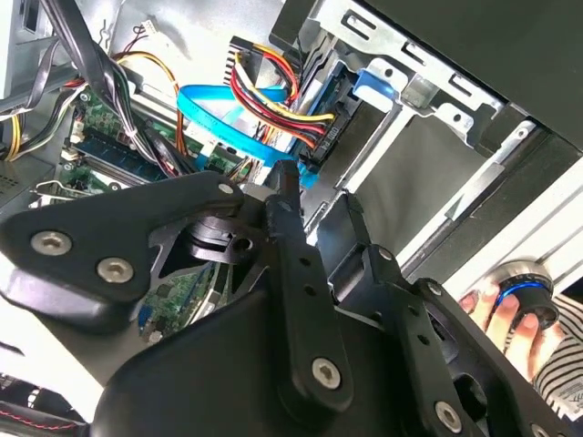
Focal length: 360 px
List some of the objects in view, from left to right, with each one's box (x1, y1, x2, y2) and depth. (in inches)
black cable bundle: [1, 40, 60, 123]; 8.6 in
multicolored wire bundle: [5, 116, 22, 160]; 11.5 in
multicolored wire bundle: [7, 84, 87, 161]; 11.6 in
black cable bundle: [41, 0, 193, 178]; 8.4 in
green circuit board: [59, 164, 111, 194]; 13.2 in
green circuit board: [78, 90, 239, 172]; 11.9 in
green circuit board: [144, 263, 217, 337]; 16.7 in
multicolored wire bundle: [227, 157, 261, 184]; 10.7 in
multicolored wire bundle: [230, 44, 334, 149]; 6.2 in

